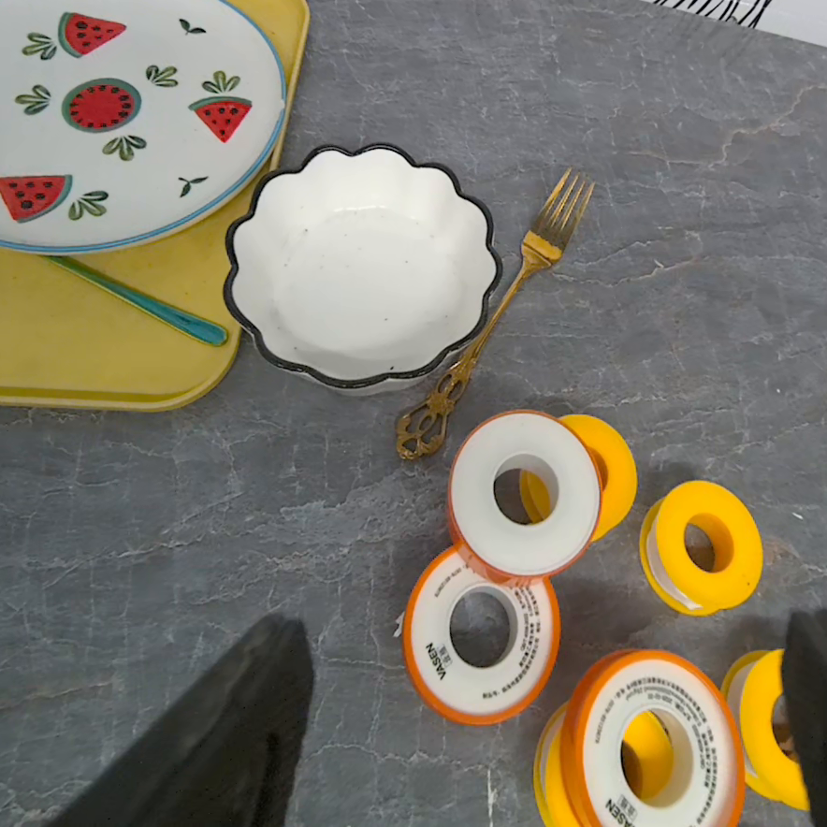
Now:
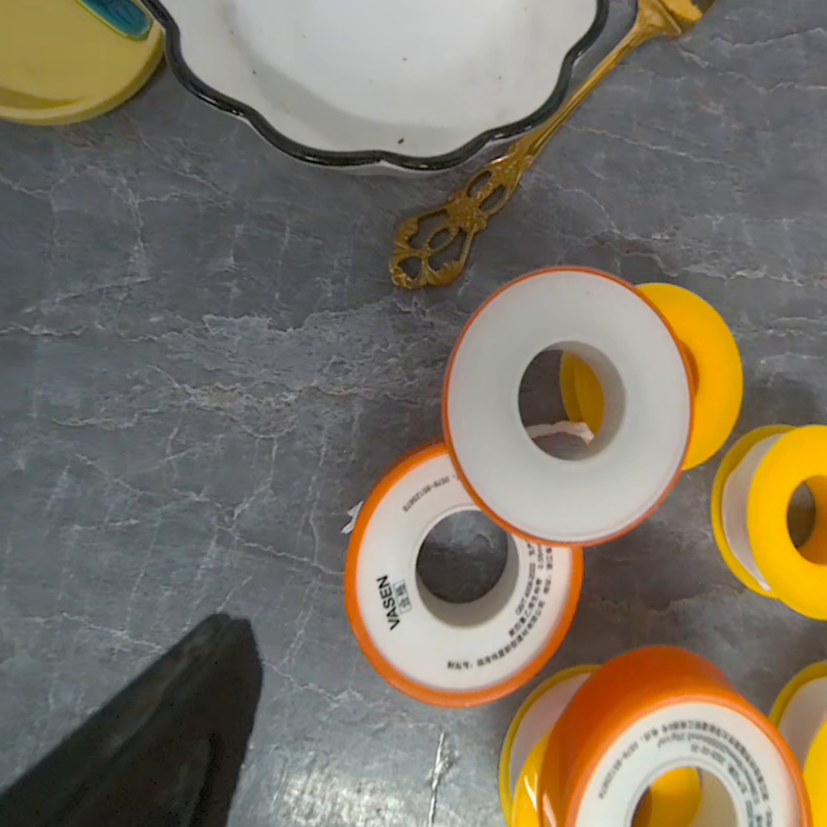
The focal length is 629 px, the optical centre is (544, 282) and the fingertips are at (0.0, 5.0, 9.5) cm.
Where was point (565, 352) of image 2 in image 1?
[519, 469]
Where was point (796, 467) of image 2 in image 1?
[682, 511]
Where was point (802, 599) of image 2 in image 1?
[709, 598]
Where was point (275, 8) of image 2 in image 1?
[303, 307]
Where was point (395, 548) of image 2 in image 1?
[434, 623]
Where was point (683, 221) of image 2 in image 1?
[579, 376]
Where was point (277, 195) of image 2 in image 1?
[317, 420]
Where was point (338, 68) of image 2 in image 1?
[344, 333]
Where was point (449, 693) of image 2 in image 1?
[487, 715]
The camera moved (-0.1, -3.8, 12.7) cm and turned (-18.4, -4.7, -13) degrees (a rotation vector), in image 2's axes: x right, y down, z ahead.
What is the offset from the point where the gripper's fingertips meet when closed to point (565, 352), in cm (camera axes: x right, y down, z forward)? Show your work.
Match in image 1: (519, 469)
Lens distortion: small, but non-square pixels can throw off triangulation
Depth by eye: about 22.0 cm
Right of the camera: about 0.7 cm
Down from the camera: about 2.3 cm
From the fingertips = (right, down, depth) - fingertips = (0.7, 2.3, 22.0) - (0.0, 5.0, 9.5) = (0.7, -2.7, 12.5) cm
Between the fingers? no
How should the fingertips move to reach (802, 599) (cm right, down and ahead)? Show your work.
Match in image 1: (709, 598)
Lens distortion: small
With the camera's turn undone = (709, 598) rotated by (18.4, 4.7, 13) degrees = (697, 409)
Disparity in y = 409 - 599 = -190 px
Pixels from centre = 409 - 282 = 127 px
Depth = (focal length * move down - pixels from centre * move ahead) / disparity = (629 * (-3.8) - 127 * 12.7) / (-190) = (-2390.2 - 1612.9) / (-190) = -4003.1 / (-190) = 21.1 cm
Right of the camera: about 8.7 cm
Down from the camera: about 10.0 cm
From the fingertips = (right, down, depth) - fingertips = (8.7, 10.0, 21.1) - (0.0, 5.0, 9.5) = (8.7, 5.0, 11.6) cm
Between the fingers? no
